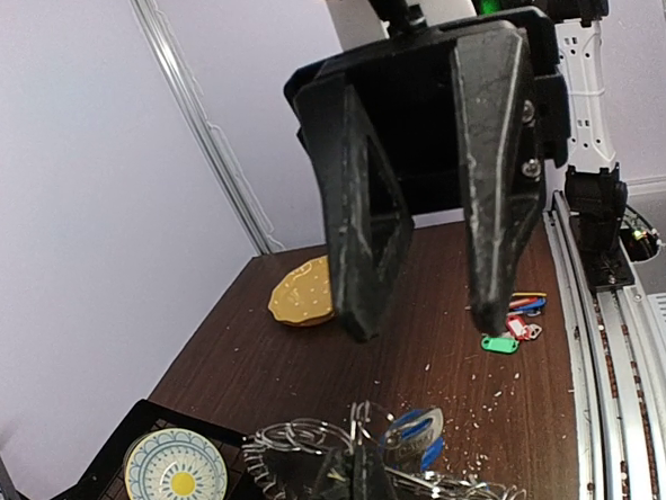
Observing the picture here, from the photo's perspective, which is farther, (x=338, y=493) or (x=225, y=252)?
(x=225, y=252)

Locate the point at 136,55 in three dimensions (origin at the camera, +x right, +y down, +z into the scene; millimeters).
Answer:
(-453, -450, 720)

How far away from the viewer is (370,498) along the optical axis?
0.212 ft

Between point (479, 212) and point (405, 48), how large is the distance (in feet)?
0.208

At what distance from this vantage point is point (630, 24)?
0.434m

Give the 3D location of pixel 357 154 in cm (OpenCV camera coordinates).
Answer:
(0.7, -2.6, 10.2)

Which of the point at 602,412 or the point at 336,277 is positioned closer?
the point at 336,277

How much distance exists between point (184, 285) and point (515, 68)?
797 mm

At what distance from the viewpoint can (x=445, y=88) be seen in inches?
4.24

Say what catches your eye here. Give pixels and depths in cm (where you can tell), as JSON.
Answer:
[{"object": "mustard plate", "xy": [303, 293], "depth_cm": 71.5}, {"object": "silver rings", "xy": [300, 448]}, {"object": "blue tag", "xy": [413, 431]}]

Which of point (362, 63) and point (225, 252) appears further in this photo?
point (225, 252)

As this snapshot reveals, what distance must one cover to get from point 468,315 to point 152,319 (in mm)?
585

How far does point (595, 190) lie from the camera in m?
0.408

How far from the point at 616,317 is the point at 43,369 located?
0.848 metres

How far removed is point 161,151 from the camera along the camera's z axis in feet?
2.530

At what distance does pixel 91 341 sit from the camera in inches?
22.32

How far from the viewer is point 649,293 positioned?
1.241 feet

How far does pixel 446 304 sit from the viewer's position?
1.776 feet
